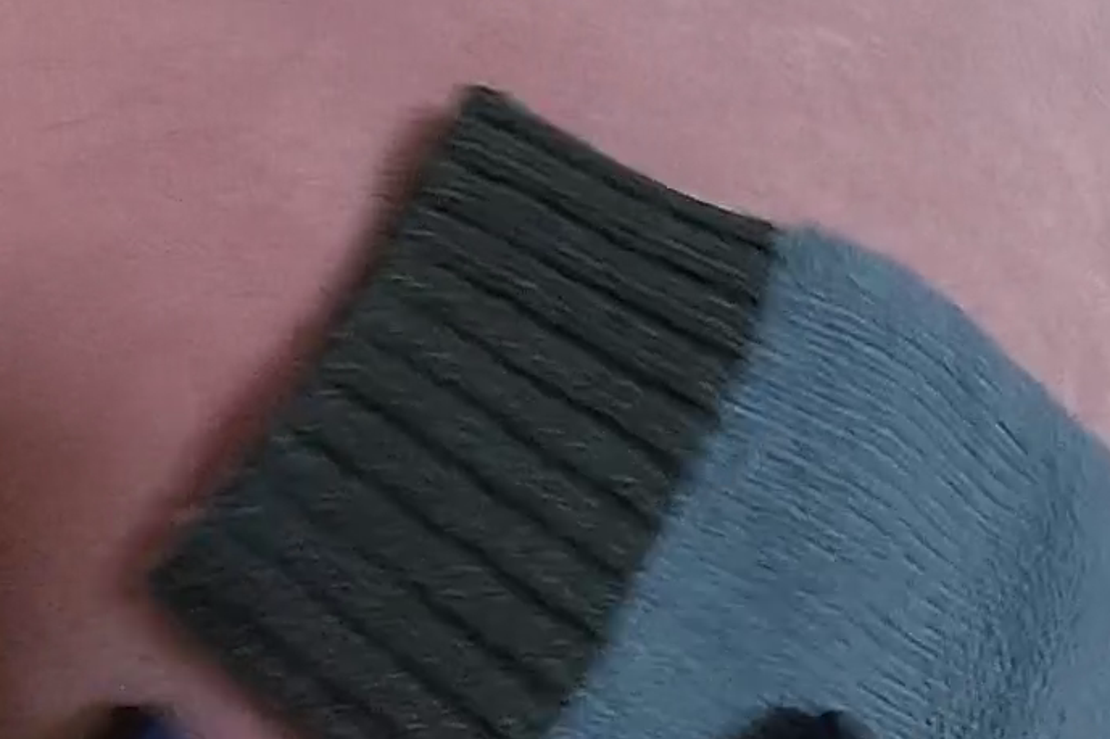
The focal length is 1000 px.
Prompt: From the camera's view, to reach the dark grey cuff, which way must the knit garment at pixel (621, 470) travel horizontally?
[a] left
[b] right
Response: [a] left

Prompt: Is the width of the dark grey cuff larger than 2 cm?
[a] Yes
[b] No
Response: [a] Yes

